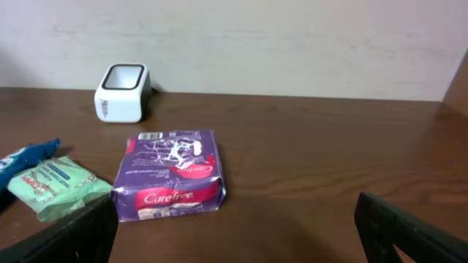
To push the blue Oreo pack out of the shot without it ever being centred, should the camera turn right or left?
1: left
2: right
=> 2
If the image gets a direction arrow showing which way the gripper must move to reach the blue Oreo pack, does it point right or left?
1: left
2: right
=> 1
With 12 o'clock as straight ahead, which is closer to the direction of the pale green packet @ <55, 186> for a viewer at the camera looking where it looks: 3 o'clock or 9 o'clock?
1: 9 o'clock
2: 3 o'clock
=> 1
